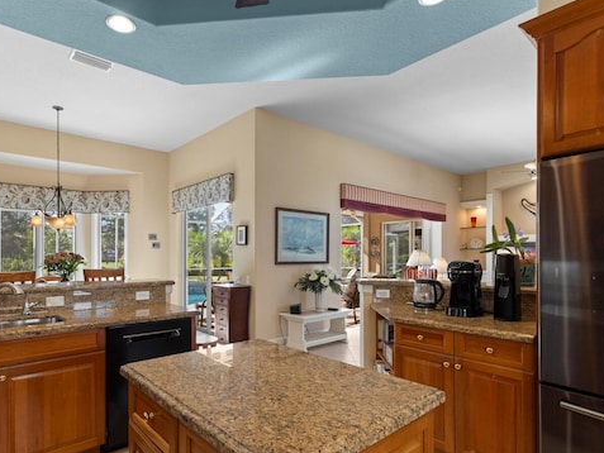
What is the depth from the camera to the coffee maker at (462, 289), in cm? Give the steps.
Edges: (465, 260), (464, 317)
Actual size across the view ≈ 37.3 cm
Size in the image = √((465 - 464)² + (317 - 260)²) = 57 px
Focal length ≈ 360 px
Depth = focal length × actual size / size in the image = 360 × 37.3 / 57 = 235.6 cm
